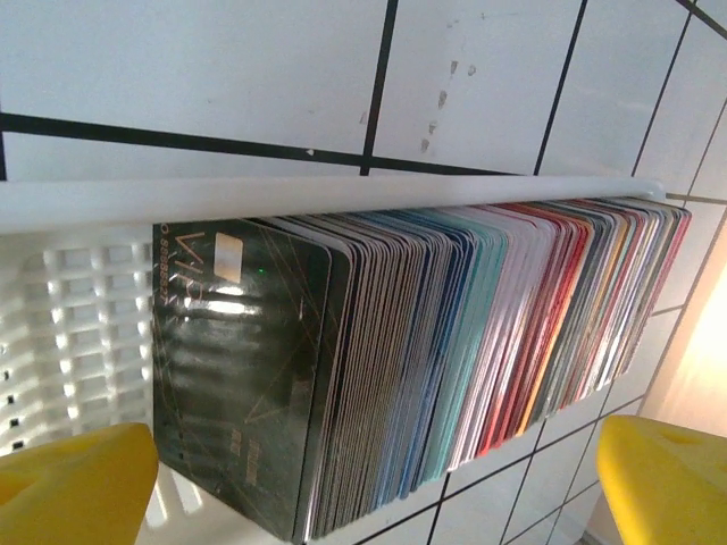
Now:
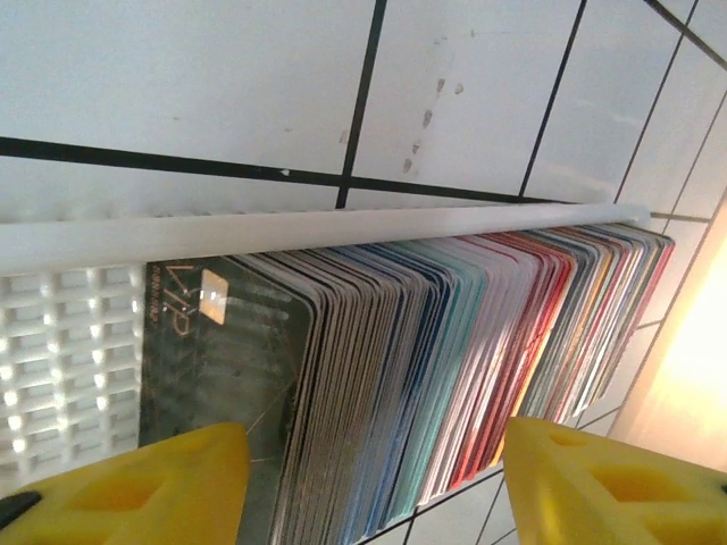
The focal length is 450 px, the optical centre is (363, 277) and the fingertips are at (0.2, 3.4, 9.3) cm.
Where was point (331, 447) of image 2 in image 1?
[365, 402]
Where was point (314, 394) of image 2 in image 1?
[348, 345]
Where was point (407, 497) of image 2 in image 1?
[437, 459]
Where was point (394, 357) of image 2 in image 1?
[422, 314]
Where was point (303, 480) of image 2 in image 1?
[339, 433]
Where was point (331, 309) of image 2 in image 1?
[362, 261]
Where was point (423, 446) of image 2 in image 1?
[451, 408]
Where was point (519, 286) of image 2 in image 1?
[538, 250]
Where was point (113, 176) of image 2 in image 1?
[152, 155]
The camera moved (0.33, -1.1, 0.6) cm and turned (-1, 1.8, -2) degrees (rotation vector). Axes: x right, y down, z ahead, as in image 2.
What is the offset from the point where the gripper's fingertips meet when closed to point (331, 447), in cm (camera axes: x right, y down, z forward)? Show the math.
In image 1: (365, 402)
Lens distortion: small
Without the rotation = (365, 402) rotated by (1, -1.8, 2) degrees = (347, 393)
Shift in y = 393 - 447 = -54 px
Pixels from centre = 393 - 277 = 116 px
Depth = (focal length × move down - pixels from centre × move ahead) / shift = (450 × (-1.1) - 116 × 0.6) / (-54) = (-495 - 69.6) / (-54) = -564.6 / (-54) = 10.5 cm
Right of the camera = (x - centre x) × depth / focal length = (331 - 363) × 10.5 / 450 = -0.7 cm
Down from the camera = (y - centre y) × depth / focal length = (447 - 277) × 10.5 / 450 = 4.0 cm
Offset = (right, down, depth) - fingertips = (-0.7, 4.0, 10.5) - (0.2, 3.4, 9.3) = (-0.9, 0.6, 1.2) cm
Between the fingers? maybe
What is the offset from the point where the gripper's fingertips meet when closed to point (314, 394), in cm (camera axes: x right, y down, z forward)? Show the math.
In image 1: (348, 345)
Lens distortion: small
Without the rotation = (348, 345) rotated by (1, -1.8, 2) degrees = (332, 336)
Shift in y = 336 - 394 = -58 px
Pixels from centre = 336 - 277 = 59 px
Depth = (focal length × move down - pixels from centre × move ahead) / shift = (450 × (-1.1) - 59 × 0.6) / (-58) = (-495 - 35.4) / (-58) = -530.4 / (-58) = 9.1 cm
Right of the camera = (x - centre x) × depth / focal length = (314 - 363) × 9.1 / 450 = -1.0 cm
Down from the camera = (y - centre y) × depth / focal length = (394 - 277) × 9.1 / 450 = 2.4 cm
Offset = (right, down, depth) - fingertips = (-1.0, 2.4, 9.1) - (0.2, 3.4, 9.3) = (-1.2, -1.0, -0.2) cm
Between the fingers? maybe
